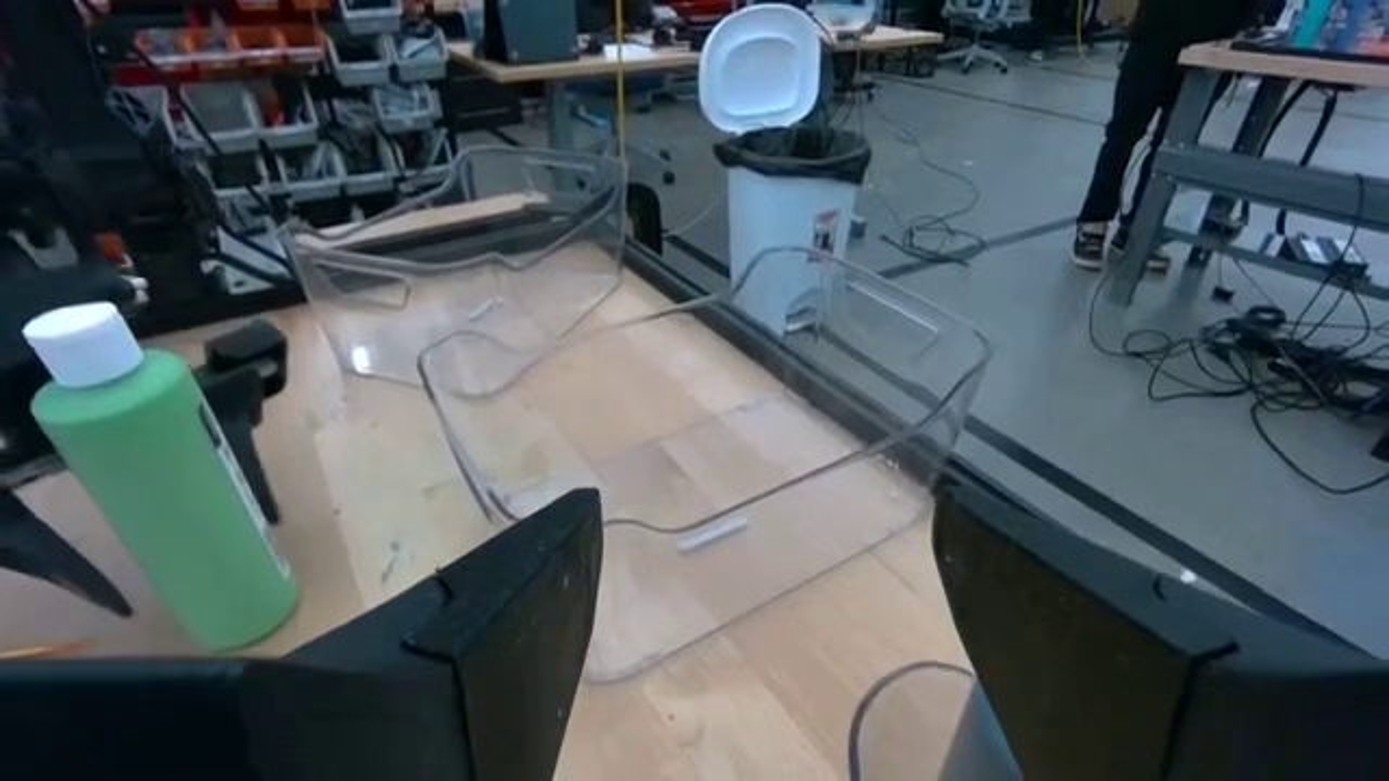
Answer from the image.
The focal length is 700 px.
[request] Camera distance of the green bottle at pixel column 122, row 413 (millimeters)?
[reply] I'd estimate 250 millimeters.
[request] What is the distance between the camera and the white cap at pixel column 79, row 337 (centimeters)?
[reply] Roughly 24.4 centimeters from the viewpoint.
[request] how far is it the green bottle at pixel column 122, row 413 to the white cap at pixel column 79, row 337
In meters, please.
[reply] Around 0.029 meters.
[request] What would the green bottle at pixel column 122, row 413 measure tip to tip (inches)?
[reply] Looks like 6.4 inches.
